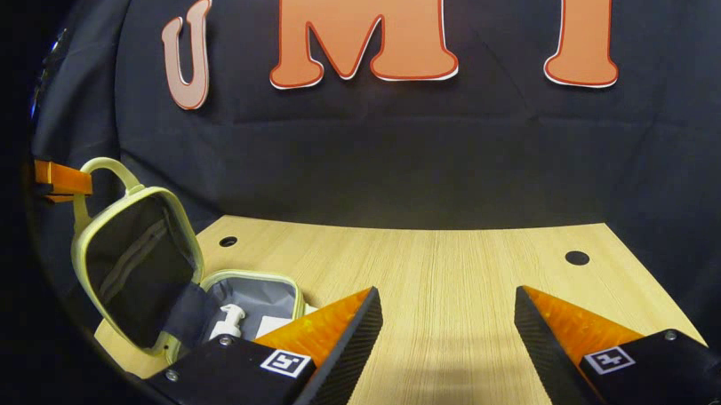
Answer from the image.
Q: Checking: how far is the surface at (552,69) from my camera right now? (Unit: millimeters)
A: It's roughly 350 millimeters from the lens.
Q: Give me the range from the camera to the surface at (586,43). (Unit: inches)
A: I'd estimate 11.6 inches.
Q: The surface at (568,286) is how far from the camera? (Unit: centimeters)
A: Around 38.6 centimeters.
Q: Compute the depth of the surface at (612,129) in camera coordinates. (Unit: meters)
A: I'd estimate 0.370 meters.
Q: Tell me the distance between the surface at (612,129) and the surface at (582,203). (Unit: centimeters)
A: Estimated: 20.7 centimeters.
